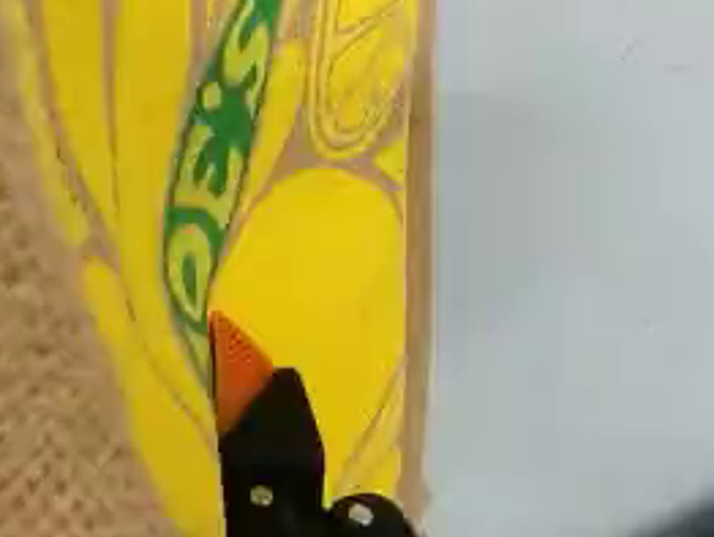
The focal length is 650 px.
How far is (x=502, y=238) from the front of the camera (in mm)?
553

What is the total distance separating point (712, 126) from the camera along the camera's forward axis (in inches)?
20.50

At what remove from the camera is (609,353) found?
60.5 cm

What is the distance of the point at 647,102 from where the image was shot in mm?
511

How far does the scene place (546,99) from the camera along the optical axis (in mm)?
506

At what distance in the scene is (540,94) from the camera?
0.504 meters

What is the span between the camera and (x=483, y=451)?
649 millimetres

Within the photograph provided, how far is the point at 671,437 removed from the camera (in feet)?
2.110

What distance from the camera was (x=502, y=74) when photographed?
0.496 metres
